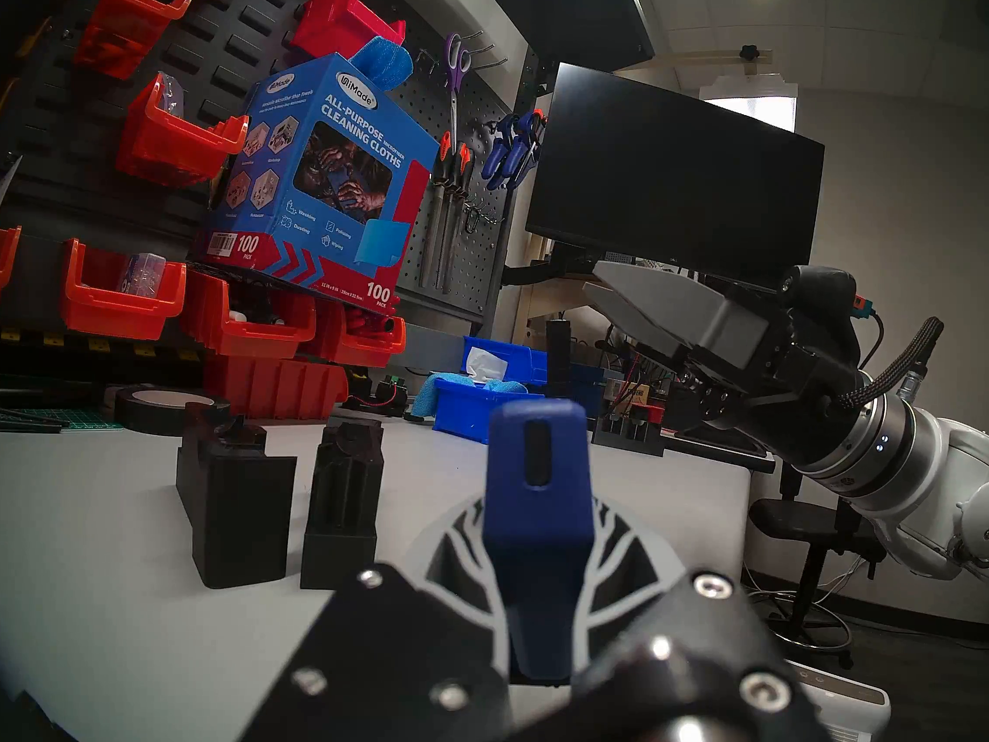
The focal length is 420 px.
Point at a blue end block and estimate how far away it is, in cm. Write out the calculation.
Location: (538, 529)
Endpoints: (483, 540), (593, 540)
Size in the image = 593 - 483 = 110 px
Actual size ~ 2.3 cm
Depth = focal length * actual size / size in the image = 420 * 2.3 / 110 = 8.8 cm
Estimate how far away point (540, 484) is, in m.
0.090
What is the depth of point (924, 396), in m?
1.977
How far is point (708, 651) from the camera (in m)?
0.063
